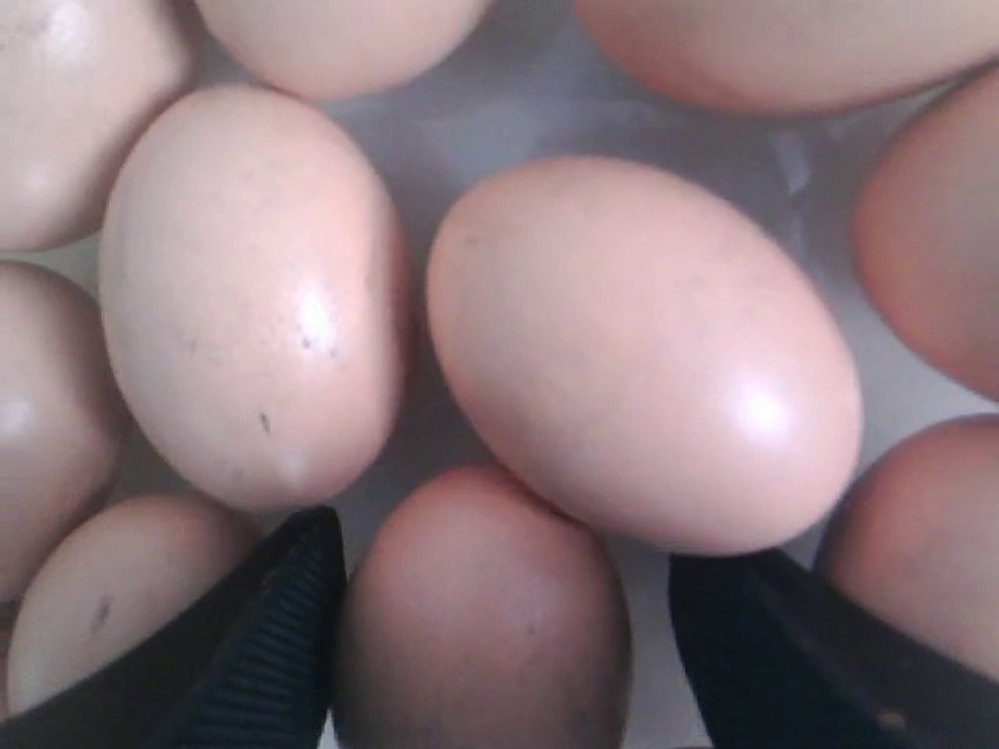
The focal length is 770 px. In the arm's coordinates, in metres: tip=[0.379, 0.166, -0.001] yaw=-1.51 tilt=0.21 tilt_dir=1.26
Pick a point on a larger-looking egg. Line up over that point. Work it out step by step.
Larger-looking egg: at (640, 351)
Spot straight below the gripper: (507, 559)
Offset right in the picture ≈ 0.018 m
Offset up in the picture ≈ 0.043 m
Picture right, in the arm's axes = (cos(yaw), sin(yaw)) = (cos(-1.51), sin(-1.51)) = (0.061, -0.998)
Picture up, in the arm's axes = (-sin(yaw), cos(yaw)) = (0.998, 0.061)
Move = offset right × picture right + offset up × picture up = 0.018 × (0.061, -0.998) + 0.043 × (0.998, 0.061) = (0.044, -0.015) m
New position = tip + move = (0.379, 0.166) + (0.044, -0.015) = (0.423, 0.151) m
Length of the move = √(0.044² + (-0.015)²) = 0.046 m
Lined up before moving (within 0.02 m)? 0.046 ≥ 0.02, so no
